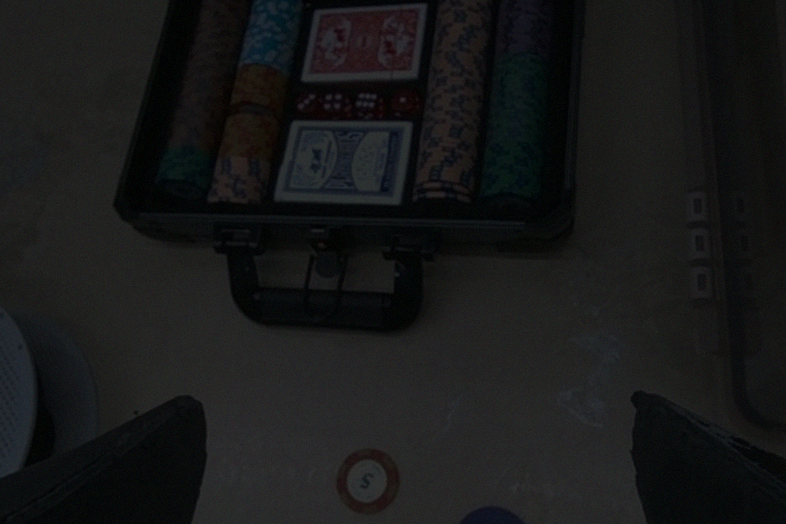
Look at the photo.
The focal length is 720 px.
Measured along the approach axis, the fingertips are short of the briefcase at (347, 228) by 26.8 cm.
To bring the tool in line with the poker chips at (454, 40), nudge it right.
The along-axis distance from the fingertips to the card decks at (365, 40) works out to 42.1 cm.
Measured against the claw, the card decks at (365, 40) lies left.
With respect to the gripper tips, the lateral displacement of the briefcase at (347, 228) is 4.8 cm to the left.
